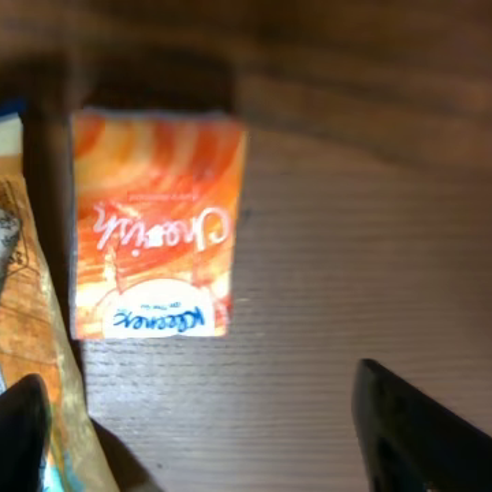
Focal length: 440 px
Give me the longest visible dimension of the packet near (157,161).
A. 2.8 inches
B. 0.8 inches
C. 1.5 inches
A.

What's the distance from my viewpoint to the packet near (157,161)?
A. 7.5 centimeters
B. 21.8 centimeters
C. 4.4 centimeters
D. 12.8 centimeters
D.

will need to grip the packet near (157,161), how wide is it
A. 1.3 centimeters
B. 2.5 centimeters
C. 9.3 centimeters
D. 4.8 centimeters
D.

